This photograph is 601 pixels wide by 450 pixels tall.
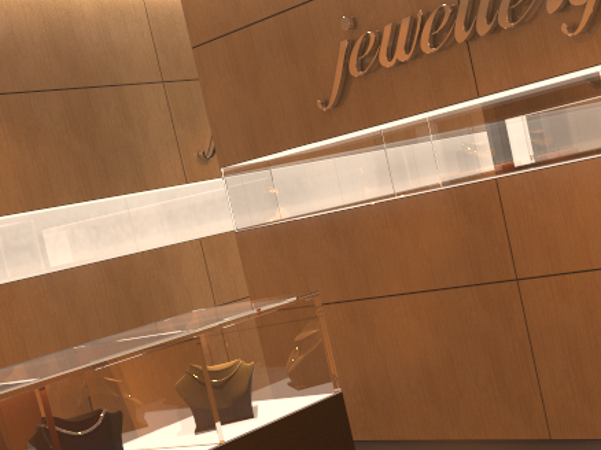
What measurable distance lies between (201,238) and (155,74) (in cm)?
121

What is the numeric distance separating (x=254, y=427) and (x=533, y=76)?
2568 mm

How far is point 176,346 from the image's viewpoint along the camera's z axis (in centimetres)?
373

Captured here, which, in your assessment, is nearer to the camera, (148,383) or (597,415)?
(148,383)

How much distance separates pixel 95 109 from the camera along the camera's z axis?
8400 millimetres

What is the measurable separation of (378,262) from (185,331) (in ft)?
9.94

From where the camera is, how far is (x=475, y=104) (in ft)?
19.7

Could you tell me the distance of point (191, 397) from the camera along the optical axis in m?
3.74

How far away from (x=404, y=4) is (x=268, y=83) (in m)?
1.17

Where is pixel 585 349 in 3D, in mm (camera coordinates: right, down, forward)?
(1371, 596, 5758)

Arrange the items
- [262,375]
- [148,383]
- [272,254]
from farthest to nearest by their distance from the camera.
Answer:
[272,254] > [262,375] > [148,383]

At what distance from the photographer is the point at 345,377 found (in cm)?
709

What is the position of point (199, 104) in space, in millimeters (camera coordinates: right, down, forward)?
(-741, -885, 9201)

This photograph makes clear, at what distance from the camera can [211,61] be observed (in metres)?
7.47

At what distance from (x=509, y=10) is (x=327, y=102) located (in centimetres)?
140

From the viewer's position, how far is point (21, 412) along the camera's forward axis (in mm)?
3252

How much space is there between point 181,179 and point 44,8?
1522 millimetres

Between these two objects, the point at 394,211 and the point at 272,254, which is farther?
the point at 272,254

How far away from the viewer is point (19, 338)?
7593 millimetres

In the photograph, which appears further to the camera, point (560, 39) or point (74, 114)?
point (74, 114)

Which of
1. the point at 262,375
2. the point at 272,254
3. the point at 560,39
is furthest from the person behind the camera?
the point at 272,254

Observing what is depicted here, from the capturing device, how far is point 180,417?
369 cm

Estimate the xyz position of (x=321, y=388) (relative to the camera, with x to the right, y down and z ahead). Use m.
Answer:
(0.07, 0.57, 4.23)
